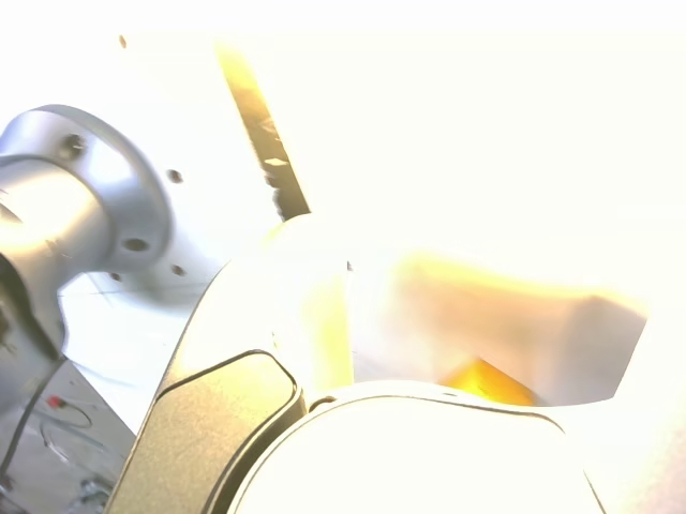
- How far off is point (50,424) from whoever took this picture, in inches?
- Around 99.3in.
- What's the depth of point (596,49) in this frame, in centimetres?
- Around 14.3cm.
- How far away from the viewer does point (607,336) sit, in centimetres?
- Around 20.7cm.
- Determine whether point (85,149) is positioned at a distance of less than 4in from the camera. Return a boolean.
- False
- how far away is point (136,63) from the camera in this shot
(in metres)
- Around 0.196m.
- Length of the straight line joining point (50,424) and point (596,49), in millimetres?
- Around 3205mm.
